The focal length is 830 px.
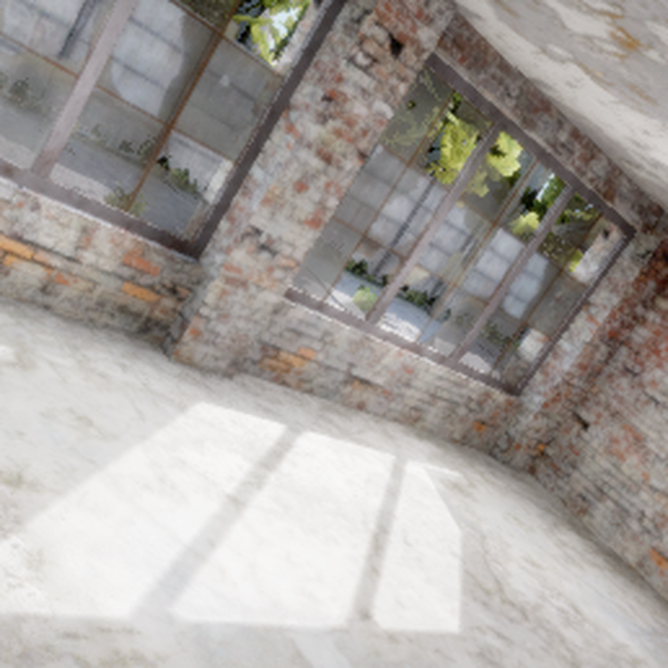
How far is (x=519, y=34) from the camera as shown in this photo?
225 inches

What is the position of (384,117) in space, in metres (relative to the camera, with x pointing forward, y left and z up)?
(6.12, -0.37, 1.52)

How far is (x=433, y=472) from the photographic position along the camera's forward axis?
7.44 metres

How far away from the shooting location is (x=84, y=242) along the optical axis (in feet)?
18.5

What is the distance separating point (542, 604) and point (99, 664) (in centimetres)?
397

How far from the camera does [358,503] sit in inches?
226

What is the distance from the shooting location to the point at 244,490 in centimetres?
491

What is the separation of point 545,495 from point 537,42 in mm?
5177

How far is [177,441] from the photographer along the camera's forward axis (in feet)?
16.4

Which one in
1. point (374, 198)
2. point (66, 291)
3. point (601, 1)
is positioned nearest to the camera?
point (601, 1)

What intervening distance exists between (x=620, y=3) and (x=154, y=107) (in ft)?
60.3

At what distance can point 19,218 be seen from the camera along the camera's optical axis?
5336 mm

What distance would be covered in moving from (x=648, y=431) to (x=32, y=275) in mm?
6388

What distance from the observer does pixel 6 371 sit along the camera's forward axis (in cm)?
459

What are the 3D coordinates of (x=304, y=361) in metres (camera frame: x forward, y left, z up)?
(7.18, 0.25, -0.26)

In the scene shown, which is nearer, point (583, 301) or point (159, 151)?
point (583, 301)

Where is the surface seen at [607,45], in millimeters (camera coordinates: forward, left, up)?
(4662, -1507, 1561)

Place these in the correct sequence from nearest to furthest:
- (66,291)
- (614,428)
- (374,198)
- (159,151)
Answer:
(66,291), (614,428), (159,151), (374,198)

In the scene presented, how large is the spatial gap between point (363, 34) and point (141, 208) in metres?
10.4

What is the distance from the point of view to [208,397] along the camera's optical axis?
234 inches

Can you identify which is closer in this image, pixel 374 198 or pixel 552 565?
pixel 552 565

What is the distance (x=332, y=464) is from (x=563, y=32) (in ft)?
10.7

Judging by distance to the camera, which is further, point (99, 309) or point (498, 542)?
point (498, 542)
